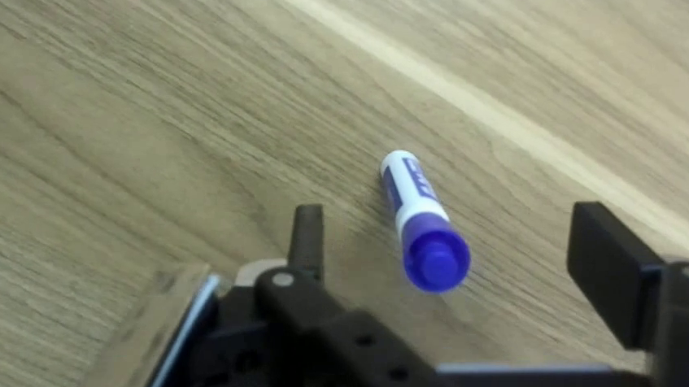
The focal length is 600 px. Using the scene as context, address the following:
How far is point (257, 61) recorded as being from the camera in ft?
0.862

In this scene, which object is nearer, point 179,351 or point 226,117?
point 179,351

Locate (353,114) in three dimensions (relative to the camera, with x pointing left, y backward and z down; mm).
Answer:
(-4, -269, -36)

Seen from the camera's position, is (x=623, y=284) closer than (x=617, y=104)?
Yes

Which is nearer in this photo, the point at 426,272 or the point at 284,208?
the point at 426,272

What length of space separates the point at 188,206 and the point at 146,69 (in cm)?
6.5

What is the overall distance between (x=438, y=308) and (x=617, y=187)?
0.103m

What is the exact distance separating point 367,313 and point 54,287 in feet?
0.782

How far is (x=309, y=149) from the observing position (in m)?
0.273

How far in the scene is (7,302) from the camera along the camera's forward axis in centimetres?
29.4

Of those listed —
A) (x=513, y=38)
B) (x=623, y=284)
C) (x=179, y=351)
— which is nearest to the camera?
(x=179, y=351)

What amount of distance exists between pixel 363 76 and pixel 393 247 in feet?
0.269

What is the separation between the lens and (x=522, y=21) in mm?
260

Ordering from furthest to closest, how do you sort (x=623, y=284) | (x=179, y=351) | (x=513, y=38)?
1. (x=513, y=38)
2. (x=623, y=284)
3. (x=179, y=351)

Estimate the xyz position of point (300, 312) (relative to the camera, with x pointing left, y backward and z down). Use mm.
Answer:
(8, -110, 22)

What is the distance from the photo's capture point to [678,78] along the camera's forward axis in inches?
10.52

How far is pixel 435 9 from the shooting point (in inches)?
10.17

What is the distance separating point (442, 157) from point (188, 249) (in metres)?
0.127

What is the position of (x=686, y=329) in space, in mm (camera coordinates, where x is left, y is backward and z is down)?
(-57, -100, 23)

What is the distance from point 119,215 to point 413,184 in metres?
0.147

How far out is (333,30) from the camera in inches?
10.23

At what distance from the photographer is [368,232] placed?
284 mm

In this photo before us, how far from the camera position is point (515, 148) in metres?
0.275
